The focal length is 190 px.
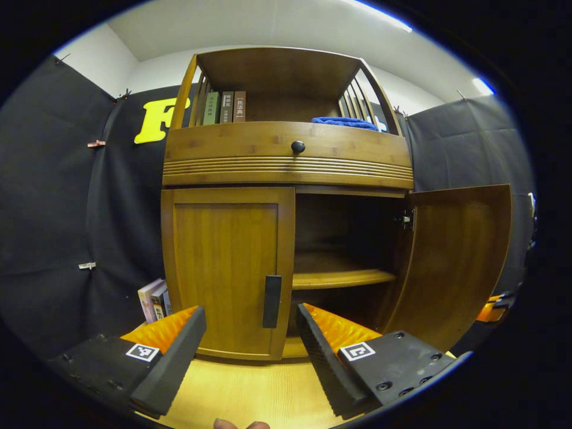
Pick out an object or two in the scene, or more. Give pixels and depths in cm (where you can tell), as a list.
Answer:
- brown wooden shoe cabinet [287, 149]: 35.4 cm
- pale yellow wooden tabletop [251, 392]
- bare wooden shelf [341, 275]: 43.4 cm
- folded blue cloth [345, 123]: 44.2 cm

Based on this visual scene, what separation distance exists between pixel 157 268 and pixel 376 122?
111.1cm

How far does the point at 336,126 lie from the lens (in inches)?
14.20

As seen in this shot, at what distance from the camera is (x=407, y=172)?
0.368 meters

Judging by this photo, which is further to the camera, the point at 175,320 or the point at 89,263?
the point at 89,263

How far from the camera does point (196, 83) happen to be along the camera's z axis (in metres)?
0.730

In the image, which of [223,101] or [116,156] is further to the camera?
[116,156]

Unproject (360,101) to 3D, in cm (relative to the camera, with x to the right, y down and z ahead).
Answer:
(28.7, -44.5, 52.8)

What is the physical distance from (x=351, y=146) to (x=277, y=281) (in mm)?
336

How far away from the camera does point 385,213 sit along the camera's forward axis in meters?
0.478

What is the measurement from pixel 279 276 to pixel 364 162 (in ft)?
1.009

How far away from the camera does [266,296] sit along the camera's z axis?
0.329 metres

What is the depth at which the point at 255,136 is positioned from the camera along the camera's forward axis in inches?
13.78

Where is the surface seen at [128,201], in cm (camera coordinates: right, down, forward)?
(-72.8, -7.8, 67.0)

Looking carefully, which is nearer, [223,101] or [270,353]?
[270,353]

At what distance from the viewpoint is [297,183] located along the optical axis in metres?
0.358

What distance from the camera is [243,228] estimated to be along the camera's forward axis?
0.357 meters

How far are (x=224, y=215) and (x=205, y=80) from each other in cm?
61.8
